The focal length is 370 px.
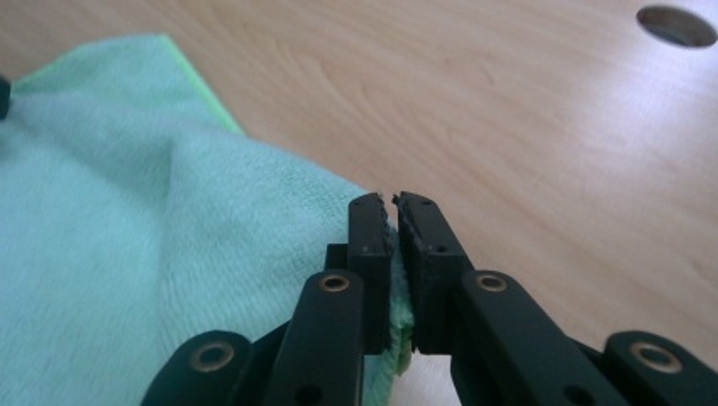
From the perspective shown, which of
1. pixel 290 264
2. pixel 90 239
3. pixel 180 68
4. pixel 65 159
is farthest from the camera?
pixel 180 68

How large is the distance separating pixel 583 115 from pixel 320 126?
141 millimetres

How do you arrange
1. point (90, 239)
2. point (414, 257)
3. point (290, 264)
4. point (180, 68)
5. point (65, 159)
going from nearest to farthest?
1. point (414, 257)
2. point (290, 264)
3. point (90, 239)
4. point (65, 159)
5. point (180, 68)

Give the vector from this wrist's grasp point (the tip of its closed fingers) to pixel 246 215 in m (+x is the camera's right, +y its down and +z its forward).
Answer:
(-0.049, -0.002, 0.019)

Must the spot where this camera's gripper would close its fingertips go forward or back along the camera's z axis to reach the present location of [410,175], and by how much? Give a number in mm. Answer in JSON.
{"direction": "forward", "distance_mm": 61}

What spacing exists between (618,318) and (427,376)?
7.8 centimetres

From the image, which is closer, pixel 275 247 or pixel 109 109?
pixel 275 247

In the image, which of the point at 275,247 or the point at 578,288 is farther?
the point at 578,288

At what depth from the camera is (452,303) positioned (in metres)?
0.075

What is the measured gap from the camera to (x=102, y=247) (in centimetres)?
13.8

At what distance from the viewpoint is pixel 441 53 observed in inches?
8.78

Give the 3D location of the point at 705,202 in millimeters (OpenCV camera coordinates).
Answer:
(162, 0, 170)

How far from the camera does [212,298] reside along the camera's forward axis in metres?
0.113

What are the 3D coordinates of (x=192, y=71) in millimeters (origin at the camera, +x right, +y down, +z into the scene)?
(-89, -70, 197)

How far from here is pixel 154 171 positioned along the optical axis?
0.530 feet

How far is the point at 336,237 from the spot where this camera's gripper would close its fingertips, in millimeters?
24

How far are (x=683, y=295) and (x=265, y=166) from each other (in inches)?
7.00

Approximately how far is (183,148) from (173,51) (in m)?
0.079

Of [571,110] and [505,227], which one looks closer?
[505,227]

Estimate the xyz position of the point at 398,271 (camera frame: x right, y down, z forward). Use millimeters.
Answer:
(10, 17, 91)

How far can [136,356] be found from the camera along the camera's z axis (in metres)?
0.104

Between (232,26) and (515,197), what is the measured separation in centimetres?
19.6

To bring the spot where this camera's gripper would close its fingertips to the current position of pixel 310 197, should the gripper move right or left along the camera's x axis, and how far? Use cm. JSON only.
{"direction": "left", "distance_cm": 2.8}

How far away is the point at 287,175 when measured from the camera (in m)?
0.157

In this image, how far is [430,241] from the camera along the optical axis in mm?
79

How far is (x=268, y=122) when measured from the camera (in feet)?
0.618
